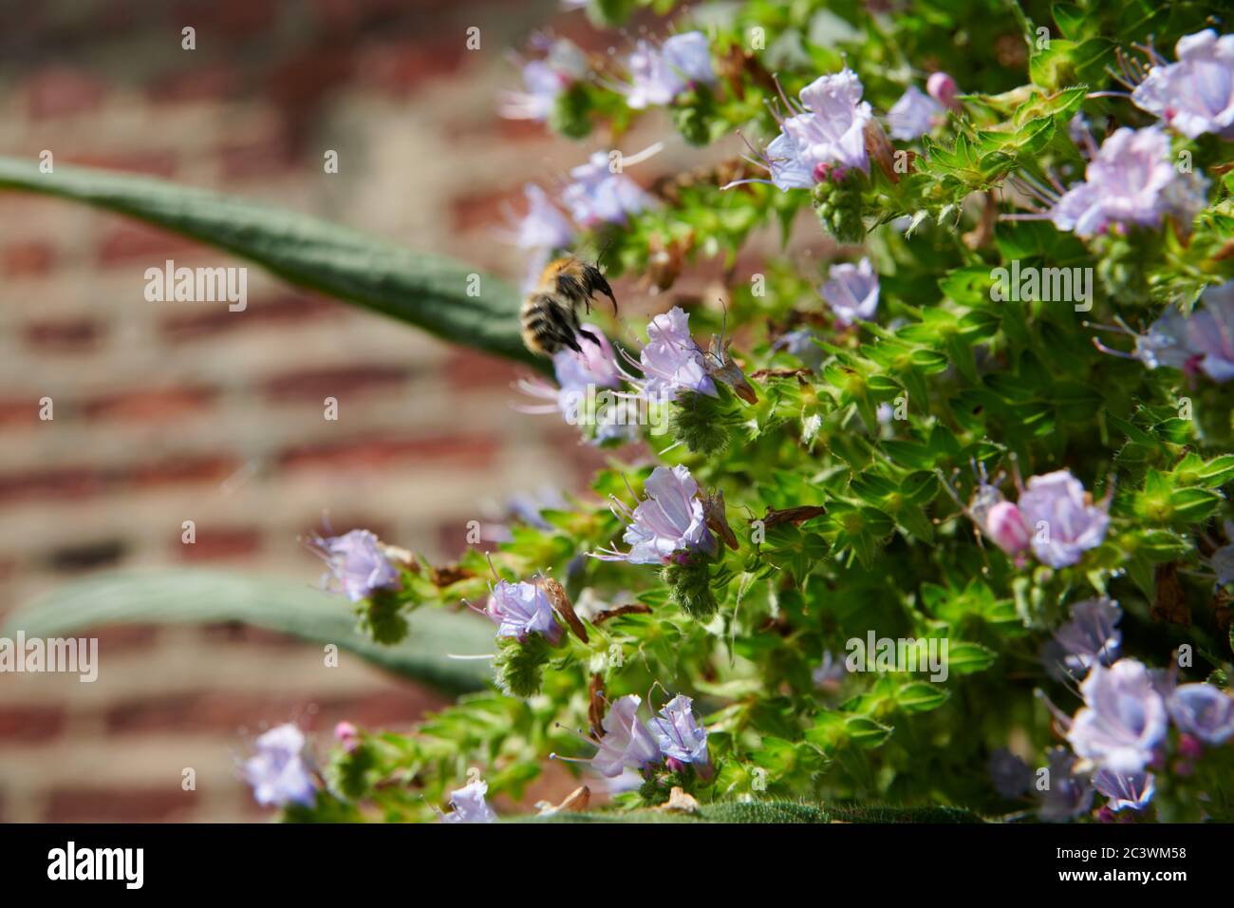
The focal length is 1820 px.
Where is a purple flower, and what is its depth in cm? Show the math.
Location: (664, 520)
Endpoints: (626, 559), (698, 483)
Apparent size = √((698 − 626)² + (559 − 483)²) = 105 px
True size ≈ 1.6 cm
Depth = focal length × true size ÷ apparent size = 1820 × 1.6 ÷ 105 = 27.7 cm
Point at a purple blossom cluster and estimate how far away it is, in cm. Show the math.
Location: (1043, 519)
Endpoints: (967, 512), (1109, 524)
Apparent size = √((1109 − 967)² + (524 − 512)²) = 143 px
True size ≈ 2.0 cm
Depth = focal length × true size ÷ apparent size = 1820 × 2.0 ÷ 143 = 25.5 cm
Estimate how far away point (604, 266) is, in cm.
34.8
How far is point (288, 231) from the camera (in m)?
0.348
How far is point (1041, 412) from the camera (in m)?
0.284
